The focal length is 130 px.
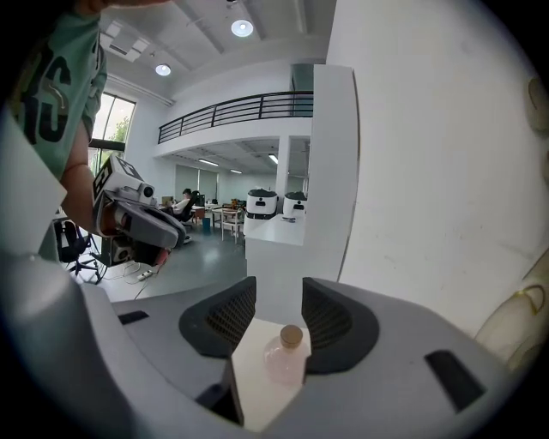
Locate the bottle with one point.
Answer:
(285, 356)

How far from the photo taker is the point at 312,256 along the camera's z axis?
727mm

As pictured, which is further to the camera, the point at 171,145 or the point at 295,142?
the point at 171,145

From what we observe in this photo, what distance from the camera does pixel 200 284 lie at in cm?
130.5

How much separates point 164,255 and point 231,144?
4193mm

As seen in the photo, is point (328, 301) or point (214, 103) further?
point (214, 103)

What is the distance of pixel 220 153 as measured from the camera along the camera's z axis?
4.338 m

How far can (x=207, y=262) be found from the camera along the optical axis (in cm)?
173.5

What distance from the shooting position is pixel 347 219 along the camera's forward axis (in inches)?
25.44

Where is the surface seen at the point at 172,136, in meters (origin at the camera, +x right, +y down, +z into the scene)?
(-3.745, -2.927, 3.484)

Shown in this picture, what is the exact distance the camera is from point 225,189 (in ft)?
18.734

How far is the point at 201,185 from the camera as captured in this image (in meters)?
5.168

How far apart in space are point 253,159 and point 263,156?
1.619ft

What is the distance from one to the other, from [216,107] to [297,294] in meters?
4.765

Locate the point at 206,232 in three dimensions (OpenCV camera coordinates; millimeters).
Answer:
(-1719, 372, 2937)

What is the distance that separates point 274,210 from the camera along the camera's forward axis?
2331 mm

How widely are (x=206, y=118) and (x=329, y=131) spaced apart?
430.6 centimetres

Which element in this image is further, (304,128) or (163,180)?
(163,180)
